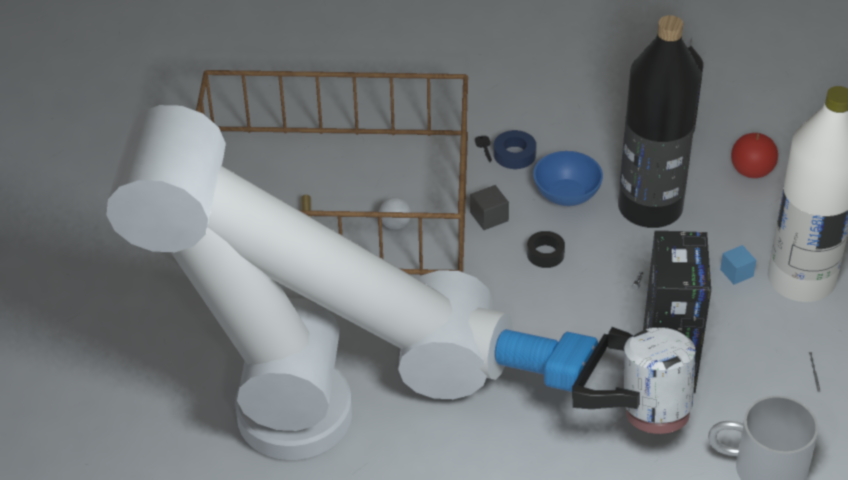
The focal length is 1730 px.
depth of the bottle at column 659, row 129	2.18 m
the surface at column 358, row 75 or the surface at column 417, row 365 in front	the surface at column 417, row 365
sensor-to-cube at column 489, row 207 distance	2.28 m
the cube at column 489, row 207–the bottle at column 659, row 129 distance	0.25 m
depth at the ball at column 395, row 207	2.28 m
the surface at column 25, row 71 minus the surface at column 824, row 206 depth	0.46 m
